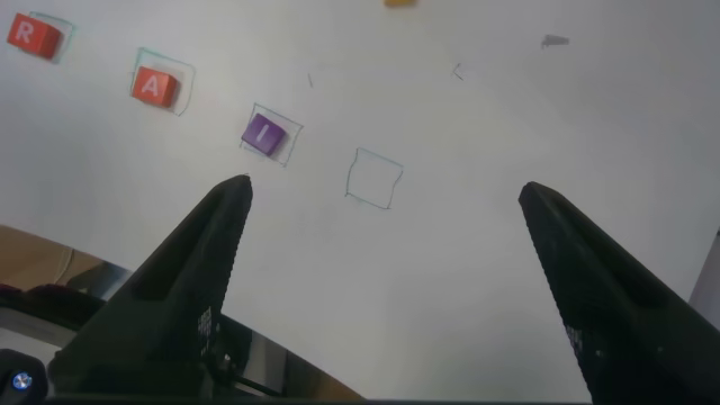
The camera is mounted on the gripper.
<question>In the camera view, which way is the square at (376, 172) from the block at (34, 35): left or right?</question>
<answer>right</answer>
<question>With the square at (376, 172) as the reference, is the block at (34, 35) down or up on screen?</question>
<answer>up</answer>
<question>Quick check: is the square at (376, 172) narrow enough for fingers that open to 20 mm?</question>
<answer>no</answer>
